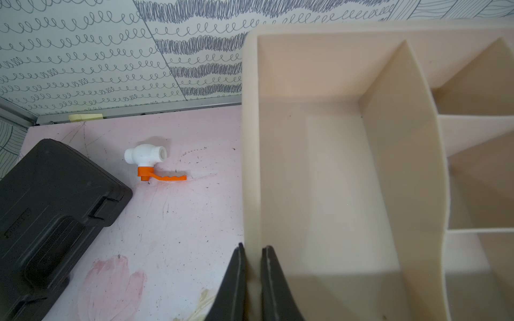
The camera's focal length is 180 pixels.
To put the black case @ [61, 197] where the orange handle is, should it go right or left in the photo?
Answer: right
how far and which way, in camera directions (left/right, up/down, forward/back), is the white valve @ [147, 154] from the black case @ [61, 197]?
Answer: right 10.9 cm; up 6.7 cm; forward 5.2 cm
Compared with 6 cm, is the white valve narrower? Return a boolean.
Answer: true
